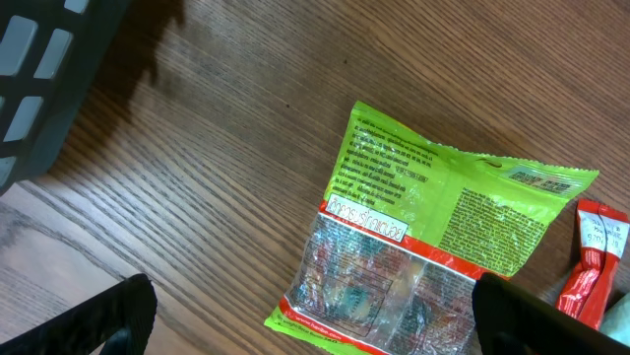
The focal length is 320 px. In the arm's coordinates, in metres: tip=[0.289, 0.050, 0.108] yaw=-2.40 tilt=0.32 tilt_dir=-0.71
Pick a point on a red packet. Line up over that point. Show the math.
Red packet: pixel (585, 275)
Going straight down, the gripper lands at: (322, 207)
Gap right in the image ≈ 0.167 m
Gap up in the image ≈ -0.041 m
Image right, in the arm's axes = (cos(yaw), sin(yaw)) = (cos(-2.40), sin(-2.40)) = (-0.737, -0.675)
Image up, in the arm's axes = (-sin(yaw), cos(yaw)) = (0.675, -0.737)
Move = gap right * image right + gap up * image up = 0.167 * (-0.737, -0.675) + (-0.041) * (0.675, -0.737) = (-0.151, -0.083) m
Goal = tip + move = (0.289, 0.050) + (-0.151, -0.083) = (0.138, -0.033) m
Length of the move = sqrt((-0.151)^2 + (-0.083)^2) = 0.172 m
Lined up to begin with (within 0.02 m)? 0.172 >= 0.02, so no
